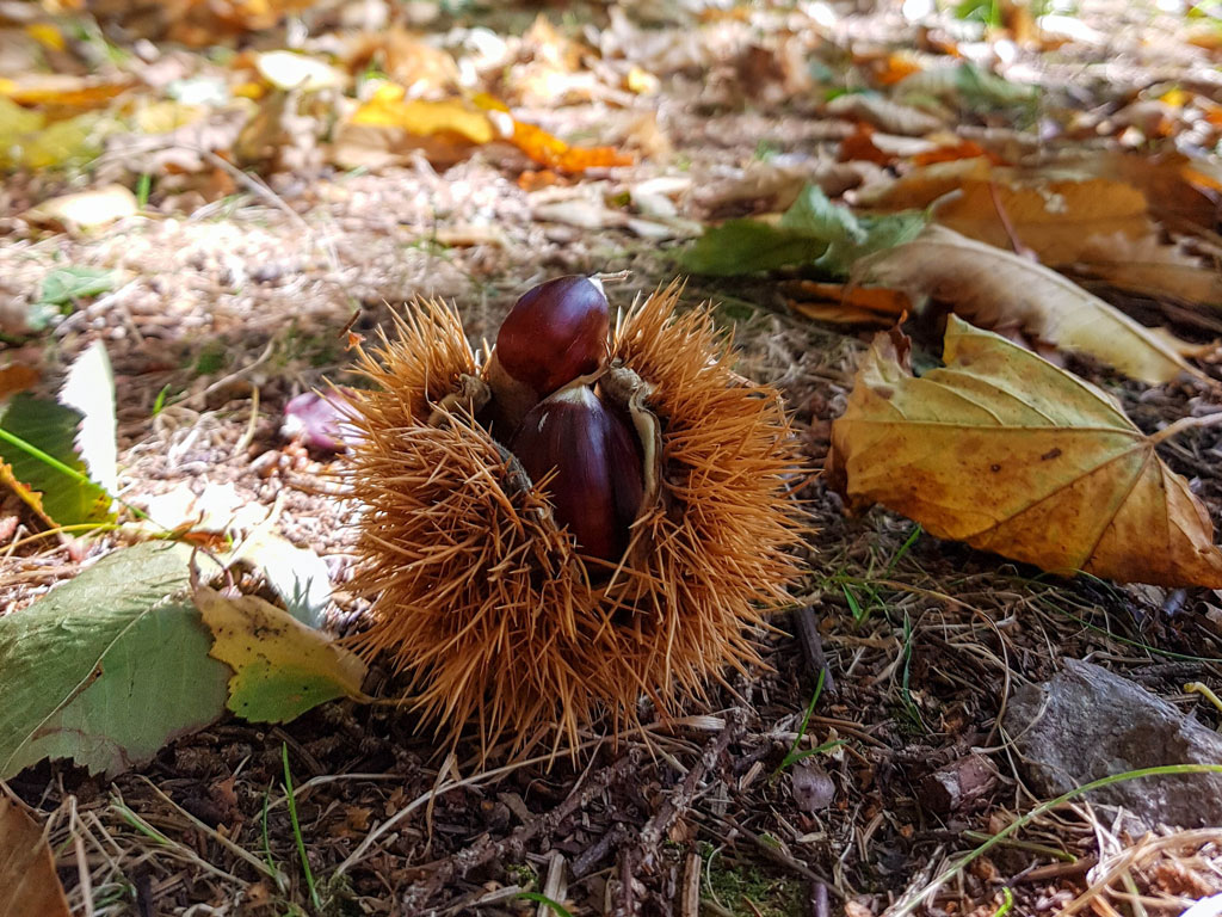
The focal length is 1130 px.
Q: What's the range from the camera to the glossy chestnut nut at pixel x=584, y=467?
A: 18.9cm
Q: distance camera the spiky chestnut husk at pixel x=529, y=573
A: 18.8cm
Q: distance from camera to the green leaf at pixel x=800, y=239?
A: 31.1cm
